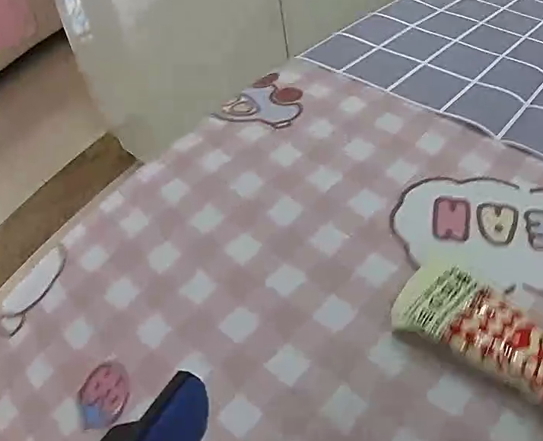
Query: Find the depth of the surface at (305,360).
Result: Approximately 0.150 metres.
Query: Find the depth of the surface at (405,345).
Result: Approximately 0.145 metres.
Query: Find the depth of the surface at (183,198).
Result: Approximately 0.209 metres.
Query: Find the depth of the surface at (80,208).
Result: Approximately 1.334 metres.
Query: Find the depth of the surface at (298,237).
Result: Approximately 0.184 metres.
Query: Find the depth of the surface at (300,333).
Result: Approximately 0.157 metres.
